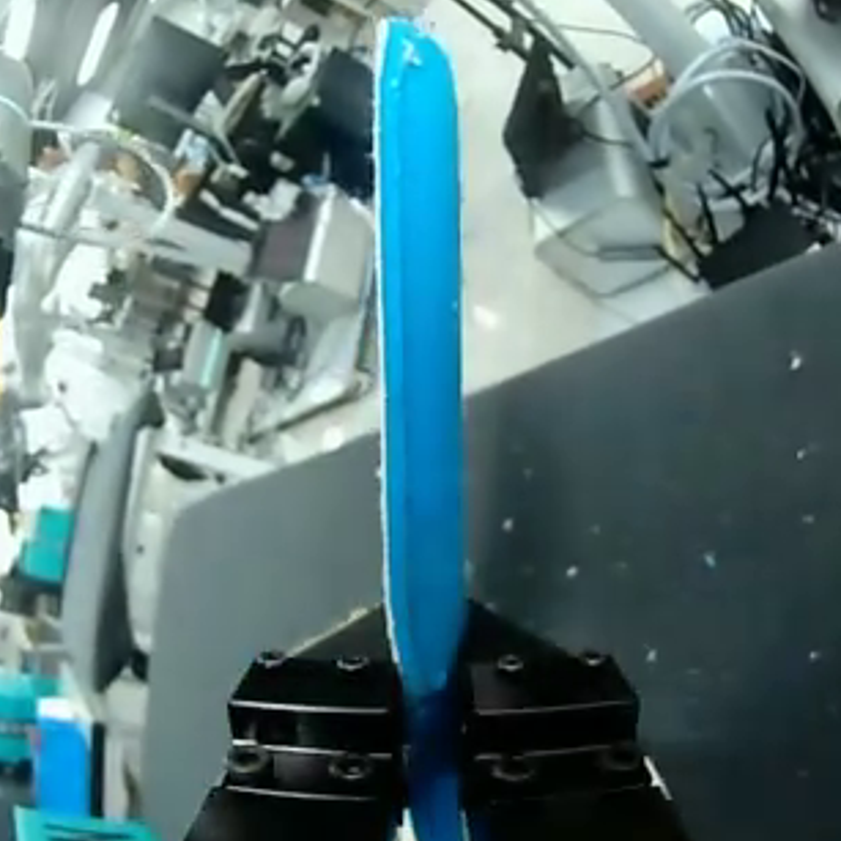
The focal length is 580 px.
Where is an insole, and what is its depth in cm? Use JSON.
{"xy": [420, 357], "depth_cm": 7.8}
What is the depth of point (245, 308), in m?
2.32
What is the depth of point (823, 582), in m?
0.13
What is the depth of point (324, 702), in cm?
7.5
